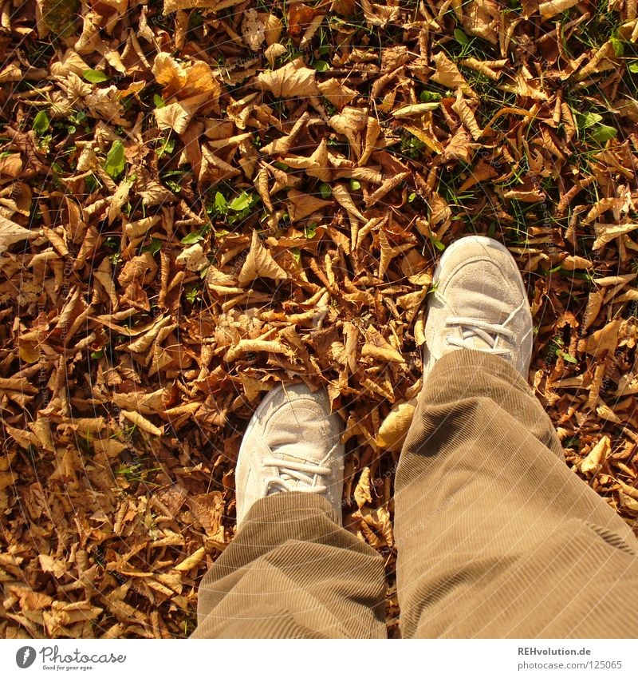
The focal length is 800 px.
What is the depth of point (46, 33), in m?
0.840
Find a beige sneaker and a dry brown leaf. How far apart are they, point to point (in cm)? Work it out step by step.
Beige sneaker: at (291, 450), depth ≈ 86.0 cm
Dry brown leaf: at (289, 81), depth ≈ 82.1 cm
Gap in the image plane ≈ 38.3 cm
Depth gap = 86.0 - 82.1 = 3.9 cm
Straight-line distance = √(gap in the image plane² + depth gap²) = √(38.3² + 3.9²) = 38.5 cm
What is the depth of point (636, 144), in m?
0.846
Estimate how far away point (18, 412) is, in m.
0.849
